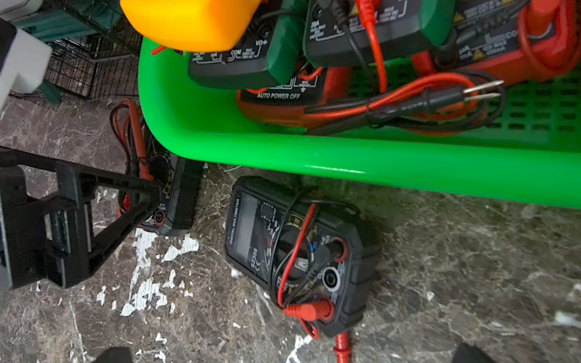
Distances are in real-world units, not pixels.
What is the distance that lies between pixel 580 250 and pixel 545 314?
0.04 metres

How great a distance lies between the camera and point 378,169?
0.462 ft

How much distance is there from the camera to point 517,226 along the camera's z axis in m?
0.20

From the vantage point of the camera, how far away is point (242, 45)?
0.668 ft

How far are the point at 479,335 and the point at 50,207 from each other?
25.5cm

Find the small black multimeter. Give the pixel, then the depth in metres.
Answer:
(297, 247), 0.199 metres

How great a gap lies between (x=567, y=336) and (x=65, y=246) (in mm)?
274

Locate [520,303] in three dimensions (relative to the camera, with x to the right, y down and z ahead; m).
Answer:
(0.129, 0.063, 0.191)

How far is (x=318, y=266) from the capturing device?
0.19 metres

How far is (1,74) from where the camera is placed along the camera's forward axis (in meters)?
0.19

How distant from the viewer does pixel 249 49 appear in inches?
7.86

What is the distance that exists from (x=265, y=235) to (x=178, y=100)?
105 mm

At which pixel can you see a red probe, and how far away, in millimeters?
(342, 354), 226 millimeters

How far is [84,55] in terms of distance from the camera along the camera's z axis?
0.46 meters

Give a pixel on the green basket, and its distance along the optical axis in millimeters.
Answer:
(437, 169), 129 millimeters

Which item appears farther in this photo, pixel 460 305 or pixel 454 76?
pixel 460 305

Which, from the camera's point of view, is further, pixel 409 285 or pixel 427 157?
pixel 409 285

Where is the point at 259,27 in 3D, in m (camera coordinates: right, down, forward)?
(-0.018, -0.086, 0.200)

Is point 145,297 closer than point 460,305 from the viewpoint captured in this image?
No

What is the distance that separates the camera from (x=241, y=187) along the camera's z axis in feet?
0.83
